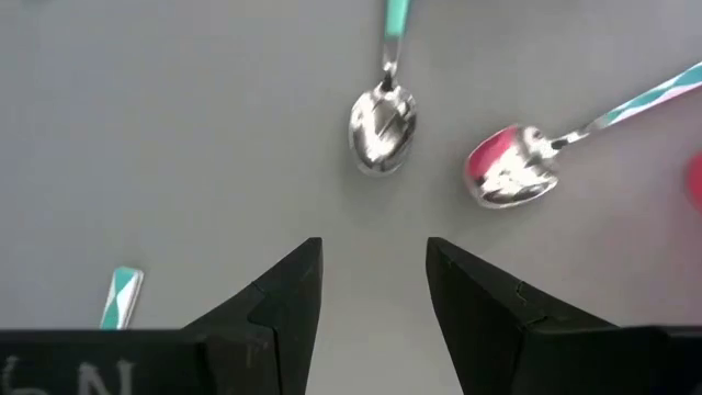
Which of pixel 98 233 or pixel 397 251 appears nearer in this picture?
pixel 397 251

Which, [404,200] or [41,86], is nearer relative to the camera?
[404,200]

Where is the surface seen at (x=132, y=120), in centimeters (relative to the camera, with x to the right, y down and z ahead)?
(-14.5, -5.0, 23.6)

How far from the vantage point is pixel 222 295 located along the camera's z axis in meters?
0.22

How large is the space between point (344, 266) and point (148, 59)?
0.624ft

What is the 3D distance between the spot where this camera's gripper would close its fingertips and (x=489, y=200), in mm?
102

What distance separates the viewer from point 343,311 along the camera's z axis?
209 mm

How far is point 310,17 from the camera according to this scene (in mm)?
228

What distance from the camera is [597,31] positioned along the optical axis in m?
0.21

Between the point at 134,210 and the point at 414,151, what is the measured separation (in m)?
0.18

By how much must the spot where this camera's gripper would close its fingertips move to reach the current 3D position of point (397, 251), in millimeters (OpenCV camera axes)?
(18, 15, 99)

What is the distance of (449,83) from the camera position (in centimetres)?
21.4

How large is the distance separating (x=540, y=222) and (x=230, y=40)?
0.22 meters

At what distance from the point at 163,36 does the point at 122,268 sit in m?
0.16

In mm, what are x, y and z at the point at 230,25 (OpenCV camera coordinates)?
(-78, -111, 234)

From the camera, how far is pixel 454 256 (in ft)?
0.31

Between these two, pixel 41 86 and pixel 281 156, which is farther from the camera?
pixel 41 86

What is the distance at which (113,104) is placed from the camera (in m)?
0.24

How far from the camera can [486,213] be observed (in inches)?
8.06

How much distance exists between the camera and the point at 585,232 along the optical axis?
19.8 centimetres

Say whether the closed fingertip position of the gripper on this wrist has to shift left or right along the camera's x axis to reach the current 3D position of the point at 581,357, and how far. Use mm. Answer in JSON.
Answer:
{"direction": "right", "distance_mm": 22}

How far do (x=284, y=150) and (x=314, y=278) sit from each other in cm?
14.9

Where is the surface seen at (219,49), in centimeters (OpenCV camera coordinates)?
(-8.5, -9.5, 23.3)

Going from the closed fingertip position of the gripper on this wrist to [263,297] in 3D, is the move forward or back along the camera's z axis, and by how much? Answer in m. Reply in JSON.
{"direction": "back", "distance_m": 0.042}

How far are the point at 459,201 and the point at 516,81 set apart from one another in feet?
0.26
